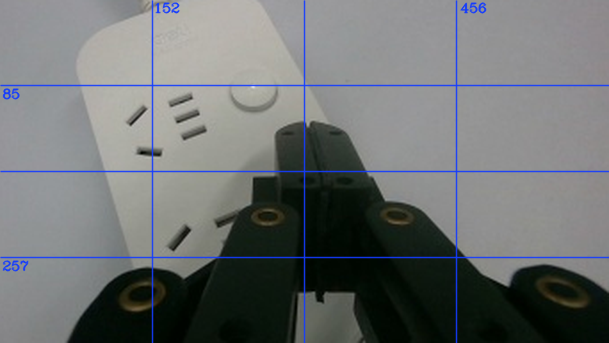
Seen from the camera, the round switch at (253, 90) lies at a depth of 4.9 inches.
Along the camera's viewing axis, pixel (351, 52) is 6.7 inches out.
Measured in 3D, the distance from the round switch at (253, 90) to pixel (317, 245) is 2.4 inches.
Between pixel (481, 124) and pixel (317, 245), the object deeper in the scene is pixel (481, 124).
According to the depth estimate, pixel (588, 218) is 5.7 inches from the camera.
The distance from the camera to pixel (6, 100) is 6.1 inches.
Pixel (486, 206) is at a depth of 5.7 inches.
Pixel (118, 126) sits 4.7 inches from the camera.
